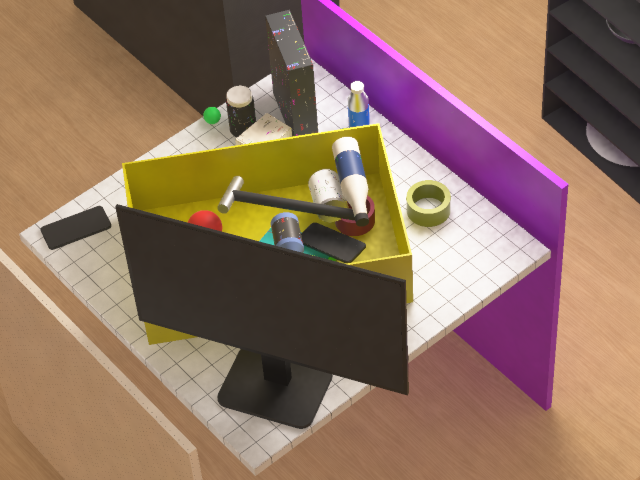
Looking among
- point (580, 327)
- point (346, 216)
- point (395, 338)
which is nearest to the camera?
point (395, 338)

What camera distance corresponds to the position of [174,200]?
4.391 m

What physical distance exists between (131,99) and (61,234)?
1.258 m

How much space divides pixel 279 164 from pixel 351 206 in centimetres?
19.5

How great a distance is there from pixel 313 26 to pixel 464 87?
0.997 meters

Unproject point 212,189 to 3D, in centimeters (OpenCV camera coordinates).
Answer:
(-25.3, -11.9, 438.3)

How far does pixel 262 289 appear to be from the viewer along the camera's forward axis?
3782mm

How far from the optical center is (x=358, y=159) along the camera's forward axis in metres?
4.239

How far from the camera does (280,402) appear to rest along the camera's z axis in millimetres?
4020

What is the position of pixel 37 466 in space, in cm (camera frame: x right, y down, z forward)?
(-71.9, 57.6, 473.7)

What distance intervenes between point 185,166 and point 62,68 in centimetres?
146.1

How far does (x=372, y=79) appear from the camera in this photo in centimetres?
452.3

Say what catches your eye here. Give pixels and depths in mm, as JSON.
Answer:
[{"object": "bottle", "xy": [352, 177], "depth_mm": 4196}, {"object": "jar", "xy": [240, 109], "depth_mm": 4449}]

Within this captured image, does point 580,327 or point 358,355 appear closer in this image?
point 358,355

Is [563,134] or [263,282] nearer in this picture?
[263,282]

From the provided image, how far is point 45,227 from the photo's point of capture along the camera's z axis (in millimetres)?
4374

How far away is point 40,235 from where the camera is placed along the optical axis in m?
4.370

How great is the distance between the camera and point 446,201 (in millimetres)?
4307
